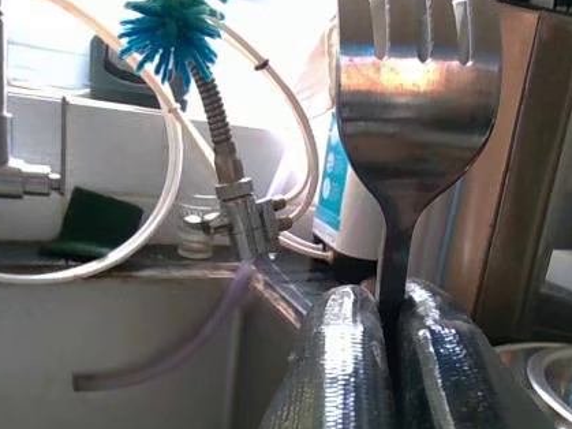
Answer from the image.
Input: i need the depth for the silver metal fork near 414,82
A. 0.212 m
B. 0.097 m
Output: B
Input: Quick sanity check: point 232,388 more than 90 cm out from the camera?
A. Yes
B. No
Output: B
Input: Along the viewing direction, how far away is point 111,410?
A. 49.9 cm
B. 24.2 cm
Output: A
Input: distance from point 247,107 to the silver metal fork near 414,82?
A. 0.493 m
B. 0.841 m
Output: A
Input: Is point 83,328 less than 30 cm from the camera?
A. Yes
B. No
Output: B
